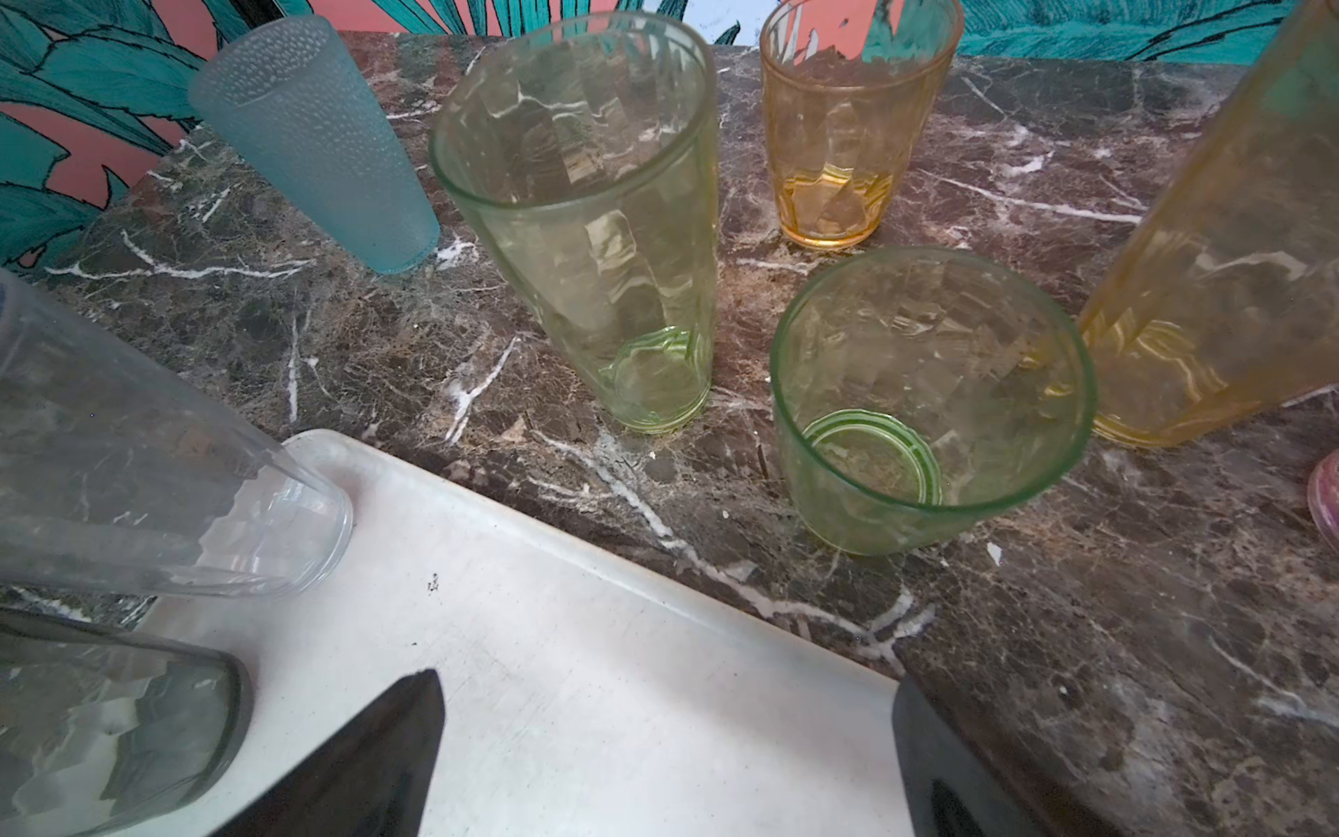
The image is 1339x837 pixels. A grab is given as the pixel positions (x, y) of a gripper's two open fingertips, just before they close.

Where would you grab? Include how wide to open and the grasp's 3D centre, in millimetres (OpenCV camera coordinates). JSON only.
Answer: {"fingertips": [[753, 468], [1059, 490]], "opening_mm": 90, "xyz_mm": [75, 14, 150]}

